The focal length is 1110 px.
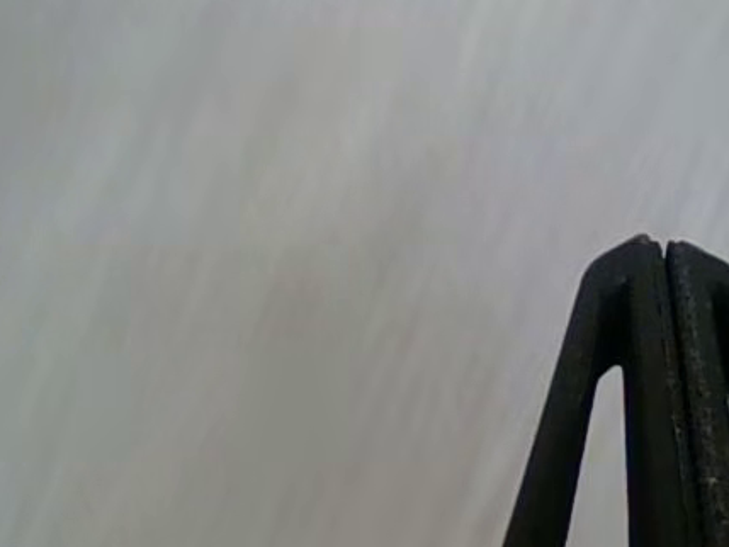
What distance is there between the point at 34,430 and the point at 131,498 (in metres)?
0.02

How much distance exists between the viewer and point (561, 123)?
207mm

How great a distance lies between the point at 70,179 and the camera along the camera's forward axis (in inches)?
8.49

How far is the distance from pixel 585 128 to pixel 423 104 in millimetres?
31

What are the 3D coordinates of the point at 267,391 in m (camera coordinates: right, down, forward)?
(-0.019, 0.023, 0.225)

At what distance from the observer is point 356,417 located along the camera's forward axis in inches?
8.89

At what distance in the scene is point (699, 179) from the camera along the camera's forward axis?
20.9cm

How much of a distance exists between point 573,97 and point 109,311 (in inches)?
3.82

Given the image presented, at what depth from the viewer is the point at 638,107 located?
0.20 m

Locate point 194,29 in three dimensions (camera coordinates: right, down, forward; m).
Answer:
(-0.029, -0.043, 0.207)

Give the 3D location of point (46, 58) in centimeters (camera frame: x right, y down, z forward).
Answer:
(-5.5, -3.8, 21.0)

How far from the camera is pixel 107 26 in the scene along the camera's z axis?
20.8cm

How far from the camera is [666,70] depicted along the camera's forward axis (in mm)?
203

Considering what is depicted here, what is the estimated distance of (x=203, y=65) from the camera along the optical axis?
0.21 metres

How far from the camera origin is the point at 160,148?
21.3 cm

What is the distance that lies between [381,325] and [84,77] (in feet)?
0.23

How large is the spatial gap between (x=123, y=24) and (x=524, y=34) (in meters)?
0.07
